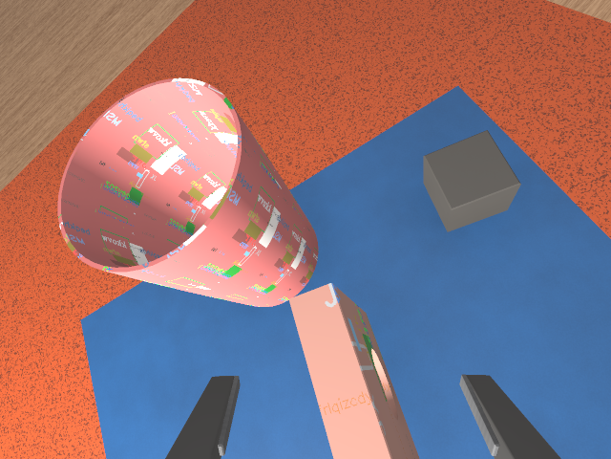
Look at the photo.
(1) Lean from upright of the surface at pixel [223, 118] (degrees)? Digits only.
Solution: 2
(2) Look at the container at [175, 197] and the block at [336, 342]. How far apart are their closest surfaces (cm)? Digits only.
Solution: 3
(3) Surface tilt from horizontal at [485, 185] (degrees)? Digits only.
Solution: 0
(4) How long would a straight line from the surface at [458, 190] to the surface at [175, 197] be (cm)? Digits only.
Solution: 17
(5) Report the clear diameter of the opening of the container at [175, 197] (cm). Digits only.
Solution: 9
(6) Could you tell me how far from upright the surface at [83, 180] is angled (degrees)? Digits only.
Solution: 1
